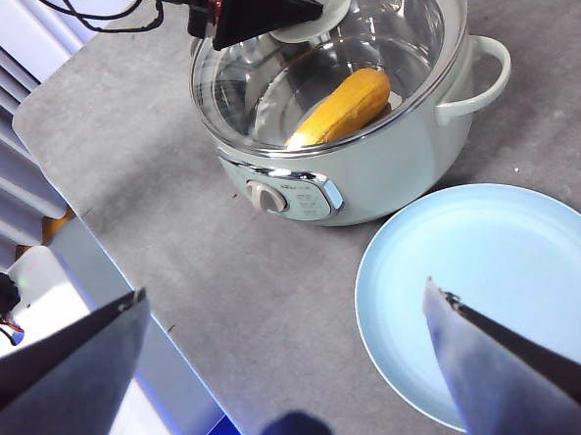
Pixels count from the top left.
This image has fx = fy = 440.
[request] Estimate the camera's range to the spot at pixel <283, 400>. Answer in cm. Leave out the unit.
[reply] 37.9
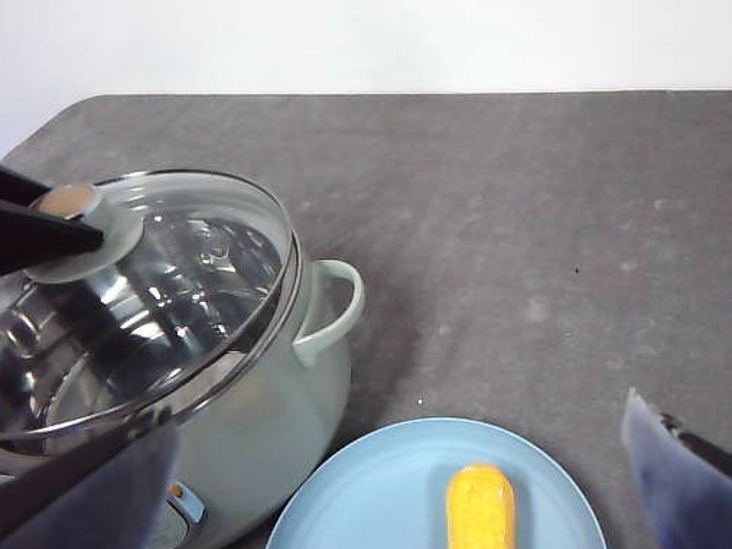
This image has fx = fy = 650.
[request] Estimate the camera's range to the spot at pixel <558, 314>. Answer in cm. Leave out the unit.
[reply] 50.4
